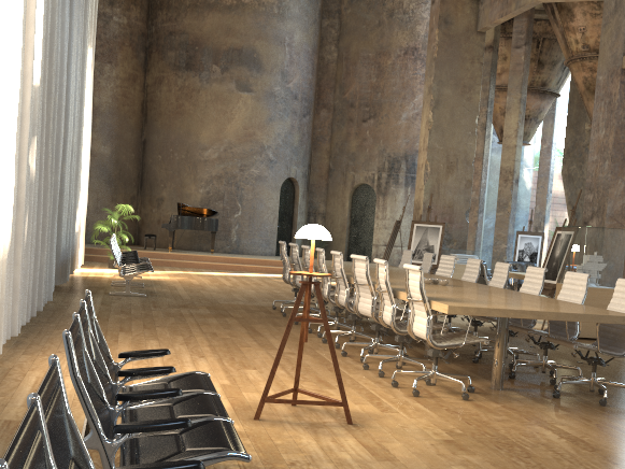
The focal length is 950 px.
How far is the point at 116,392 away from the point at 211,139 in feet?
72.4

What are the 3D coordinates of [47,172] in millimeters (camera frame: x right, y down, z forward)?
(-2947, -683, 10552)

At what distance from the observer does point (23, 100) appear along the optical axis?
8401 mm

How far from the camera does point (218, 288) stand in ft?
56.8

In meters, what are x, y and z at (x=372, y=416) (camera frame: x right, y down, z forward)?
(0.41, 1.25, 6.42)

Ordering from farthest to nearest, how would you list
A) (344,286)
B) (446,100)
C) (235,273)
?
1. (235,273)
2. (446,100)
3. (344,286)

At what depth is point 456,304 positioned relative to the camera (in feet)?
23.4

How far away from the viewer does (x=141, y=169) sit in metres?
27.6

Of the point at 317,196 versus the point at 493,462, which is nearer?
the point at 493,462

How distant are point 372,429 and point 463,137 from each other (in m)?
15.4

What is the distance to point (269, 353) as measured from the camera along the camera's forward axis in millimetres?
9198

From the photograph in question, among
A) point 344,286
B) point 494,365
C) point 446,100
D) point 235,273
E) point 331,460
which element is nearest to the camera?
point 331,460

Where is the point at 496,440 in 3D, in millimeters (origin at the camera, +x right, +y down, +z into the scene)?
(1172, 1313, 5965)

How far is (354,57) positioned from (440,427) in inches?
897

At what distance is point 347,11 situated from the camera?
28428mm

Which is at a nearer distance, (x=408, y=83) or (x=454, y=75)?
(x=454, y=75)

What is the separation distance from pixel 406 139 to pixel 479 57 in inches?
264

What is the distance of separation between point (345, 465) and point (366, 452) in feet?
1.18

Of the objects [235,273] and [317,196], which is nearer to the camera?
[235,273]

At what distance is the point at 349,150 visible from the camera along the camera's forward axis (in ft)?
92.1

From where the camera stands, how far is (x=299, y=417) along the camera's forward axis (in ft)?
20.3

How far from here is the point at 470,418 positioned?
6.62 metres

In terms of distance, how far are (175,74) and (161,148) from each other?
2.08 metres
